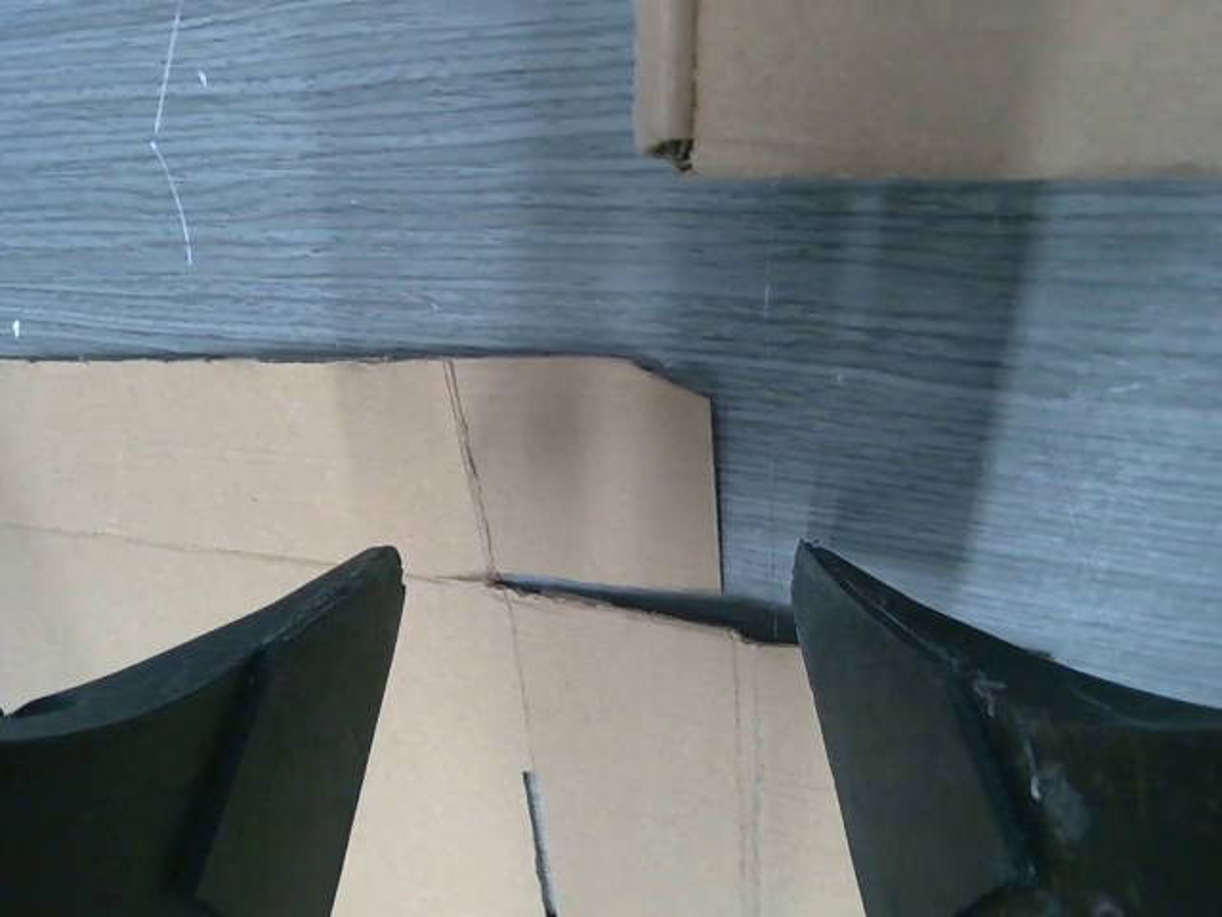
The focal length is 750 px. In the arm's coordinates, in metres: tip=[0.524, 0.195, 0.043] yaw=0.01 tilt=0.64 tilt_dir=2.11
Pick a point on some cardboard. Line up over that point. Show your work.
Cardboard: pixel (766, 86)
Going straight down, the gripper lands at: (627, 515)
Offset right in the picture ~ 0.037 m
Offset up in the picture ~ 0.077 m
Picture right, in the arm's axes = (cos(yaw), sin(yaw)) = (cos(0.01), sin(0.01)) = (1.000, 0.010)
Picture up, in the arm's axes = (-sin(yaw), cos(yaw)) = (-0.010, 1.000)
Move = offset right * picture right + offset up * picture up = 0.037 * (1.000, 0.010) + 0.077 * (-0.010, 1.000) = (0.036, 0.077) m
Target = tip + move = (0.524, 0.195) + (0.036, 0.077) = (0.560, 0.272) m
Distance to move = sqrt(0.036**2 + 0.077**2) = 0.085 m
Already lined up (within 0.02 m)? 0.085 >= 0.02, so no
